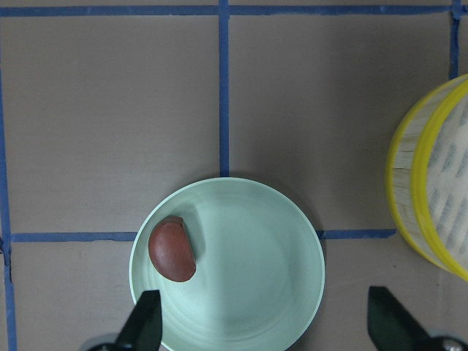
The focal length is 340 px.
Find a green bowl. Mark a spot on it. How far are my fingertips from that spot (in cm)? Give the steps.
Where the fingertips would meet: pixel (262, 298), depth ≈ 16.0 cm
Green bowl: pixel (251, 297), depth ≈ 37.0 cm
Ahead = object depth − fingertip depth = 37.0 − 16.0 = 21.0 cm
Right of the fingertips ≈ 0.4 cm
Down from the fingertips ≈ 7.5 cm
Distance = √(ahead² + right² + down²) = √(21.0² + 0.4² + 7.5²) = 22.3 cm
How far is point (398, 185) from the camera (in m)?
0.341
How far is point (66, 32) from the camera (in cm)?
35.8
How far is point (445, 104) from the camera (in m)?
0.298
